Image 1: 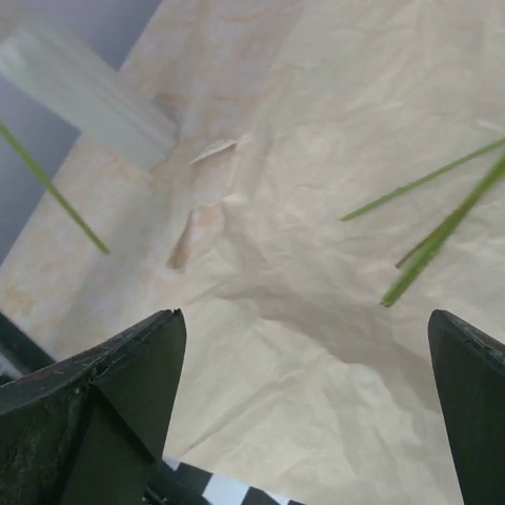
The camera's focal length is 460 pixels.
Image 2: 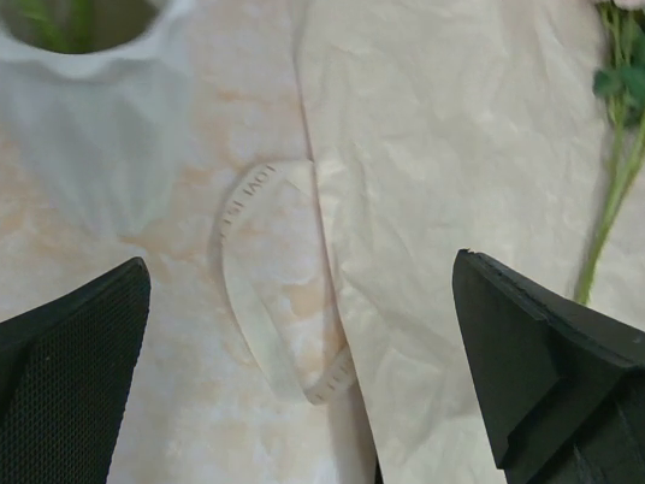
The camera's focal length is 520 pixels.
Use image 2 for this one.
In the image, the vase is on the left.
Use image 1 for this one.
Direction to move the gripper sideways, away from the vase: right.
